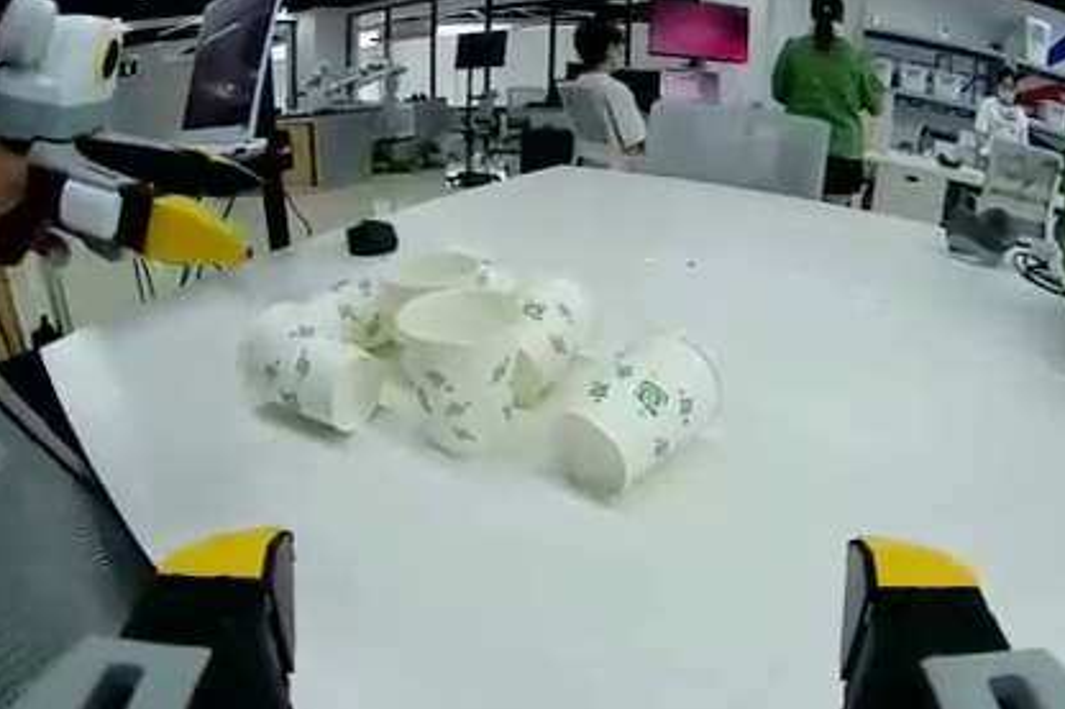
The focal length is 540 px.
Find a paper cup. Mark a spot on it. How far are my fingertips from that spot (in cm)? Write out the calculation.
Where the fingertips would meet: at (608, 506), depth ≈ 12.8 cm
Paper cup: at (554, 308), depth ≈ 36.9 cm
Ahead = object depth − fingertip depth = 36.9 − 12.8 = 24.1 cm
Right of the fingertips ≈ -1.8 cm
Down from the fingertips ≈ -4.0 cm
Straight-line distance = √(ahead² + right² + down²) = √(24.1² + (-1.8)² + (-4.0)²) = 24.5 cm
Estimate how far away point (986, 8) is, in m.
3.406
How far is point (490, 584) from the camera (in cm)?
21.9
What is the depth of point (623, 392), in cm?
27.4
